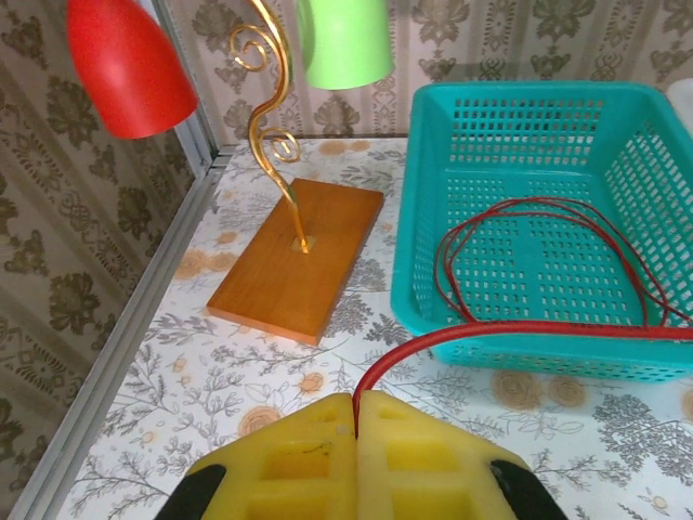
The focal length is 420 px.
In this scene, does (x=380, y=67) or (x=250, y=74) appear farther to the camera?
(x=250, y=74)

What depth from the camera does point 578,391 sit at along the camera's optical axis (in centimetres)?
34.8

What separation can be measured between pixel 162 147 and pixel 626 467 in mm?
625

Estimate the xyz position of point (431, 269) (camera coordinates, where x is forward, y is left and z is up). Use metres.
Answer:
(0.419, -0.081, -0.008)

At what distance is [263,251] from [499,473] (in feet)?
1.371

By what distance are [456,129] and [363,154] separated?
13.7cm

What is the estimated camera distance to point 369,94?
593 millimetres

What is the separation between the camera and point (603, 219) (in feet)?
1.501

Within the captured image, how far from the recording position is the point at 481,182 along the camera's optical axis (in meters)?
0.527

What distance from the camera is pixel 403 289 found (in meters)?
0.303

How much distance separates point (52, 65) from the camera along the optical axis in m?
0.402

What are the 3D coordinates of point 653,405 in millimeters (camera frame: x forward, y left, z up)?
(335, -243, -116)

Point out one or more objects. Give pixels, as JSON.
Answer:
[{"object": "teal basket", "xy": [433, 314]}, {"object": "dark red cable", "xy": [520, 328]}]

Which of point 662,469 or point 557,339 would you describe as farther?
point 662,469

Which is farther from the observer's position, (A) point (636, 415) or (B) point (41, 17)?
(B) point (41, 17)

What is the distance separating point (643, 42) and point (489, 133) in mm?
212

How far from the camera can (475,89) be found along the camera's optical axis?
486 mm

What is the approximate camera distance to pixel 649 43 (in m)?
0.505
